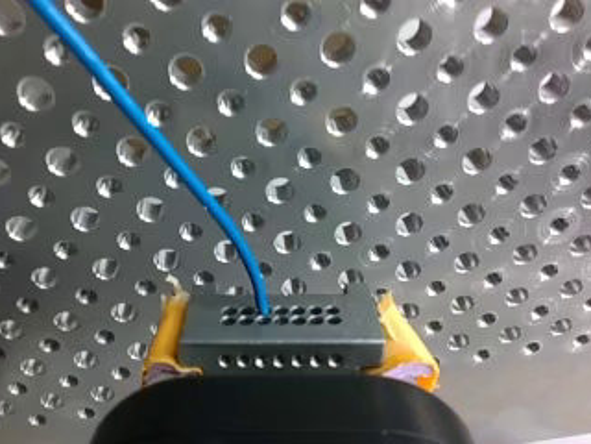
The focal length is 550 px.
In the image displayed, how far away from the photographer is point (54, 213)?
0.546ft

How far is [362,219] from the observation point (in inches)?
7.09

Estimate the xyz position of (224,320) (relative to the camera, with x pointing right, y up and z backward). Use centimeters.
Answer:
(-1.5, -2.1, -11.7)

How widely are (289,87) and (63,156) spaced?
67 millimetres

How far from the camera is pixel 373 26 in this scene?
0.146 m

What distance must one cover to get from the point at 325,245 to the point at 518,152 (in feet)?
0.213

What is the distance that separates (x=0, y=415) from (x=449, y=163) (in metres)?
0.195

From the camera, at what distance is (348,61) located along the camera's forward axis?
150 millimetres

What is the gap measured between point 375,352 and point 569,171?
0.106m

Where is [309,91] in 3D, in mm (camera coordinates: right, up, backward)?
(4, 36, -156)

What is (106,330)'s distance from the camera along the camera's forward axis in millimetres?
196

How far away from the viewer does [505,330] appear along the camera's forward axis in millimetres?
222

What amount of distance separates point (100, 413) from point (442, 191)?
15.8cm

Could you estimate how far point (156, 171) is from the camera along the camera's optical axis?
16.2cm

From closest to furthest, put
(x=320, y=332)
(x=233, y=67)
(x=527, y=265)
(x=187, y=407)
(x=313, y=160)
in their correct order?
(x=187, y=407) < (x=320, y=332) < (x=233, y=67) < (x=313, y=160) < (x=527, y=265)

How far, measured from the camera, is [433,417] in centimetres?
8.0

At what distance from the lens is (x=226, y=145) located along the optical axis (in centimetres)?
16.0

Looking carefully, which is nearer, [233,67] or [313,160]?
[233,67]

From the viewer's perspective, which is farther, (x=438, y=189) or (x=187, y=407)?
(x=438, y=189)

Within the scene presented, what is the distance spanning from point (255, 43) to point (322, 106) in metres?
0.025

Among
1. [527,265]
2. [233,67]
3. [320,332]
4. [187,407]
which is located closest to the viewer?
[187,407]

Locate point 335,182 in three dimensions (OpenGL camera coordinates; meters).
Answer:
(0.012, 0.012, -0.173)
